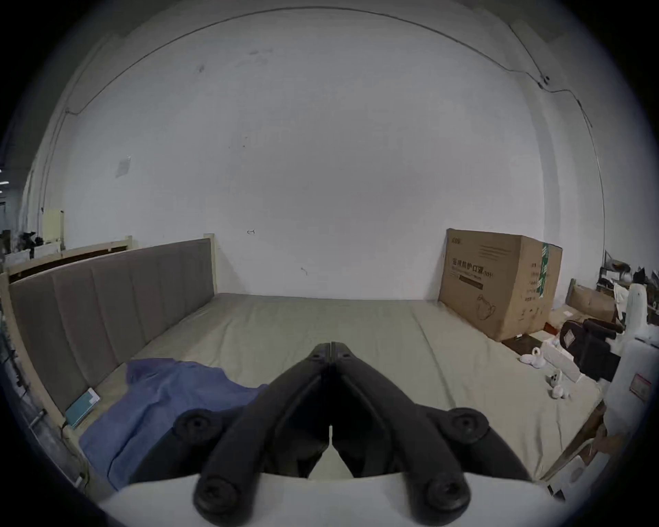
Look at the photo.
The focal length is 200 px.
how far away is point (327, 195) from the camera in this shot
107.8 cm.
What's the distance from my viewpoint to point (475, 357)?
55.5 cm.
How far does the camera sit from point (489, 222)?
111.5 cm.
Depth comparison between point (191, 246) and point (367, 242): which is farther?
Point (367, 242).
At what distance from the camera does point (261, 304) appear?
101.3 cm.
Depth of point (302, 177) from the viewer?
105.2 cm.
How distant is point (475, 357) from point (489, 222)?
107.8 cm.
